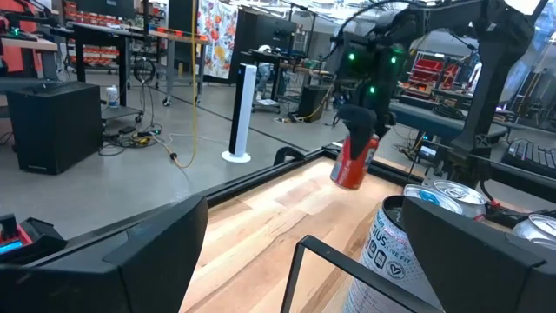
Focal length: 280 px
Between the point at [134, 276] and the point at [182, 177], the lens is nearest to the point at [134, 276].
Between the point at [390, 166] and the point at [123, 90], the lens is nearest to the point at [390, 166].
Between the point at [281, 295] and the point at [184, 146], the lens is nearest to the point at [281, 295].
As far as I can tell, the point at [314, 52] is 4.77 m from the camera.
Straight-line distance, the point at [390, 166] to the point at [314, 52]: 4.36 m.
